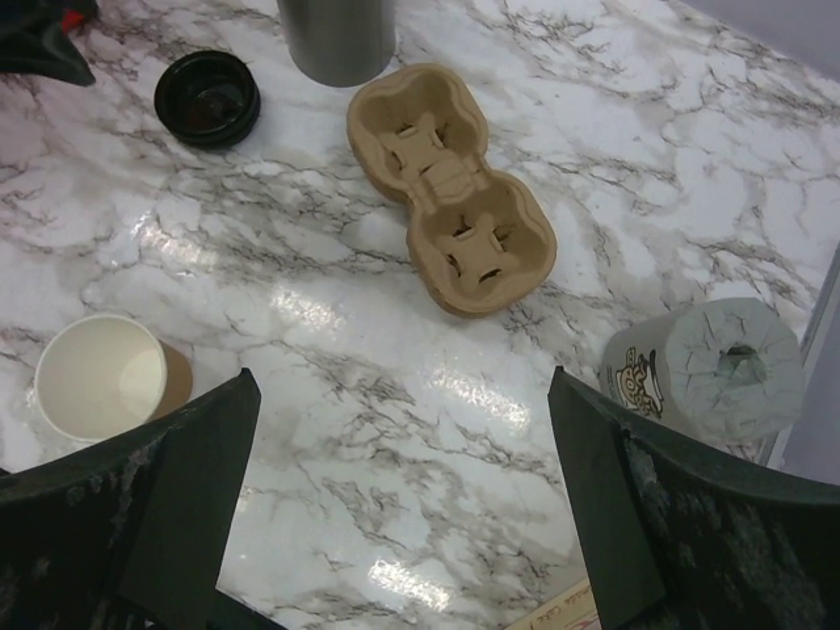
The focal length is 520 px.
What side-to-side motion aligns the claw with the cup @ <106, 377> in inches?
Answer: 10.4 inches left
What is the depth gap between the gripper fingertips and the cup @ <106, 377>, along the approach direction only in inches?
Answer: About 6.5 inches
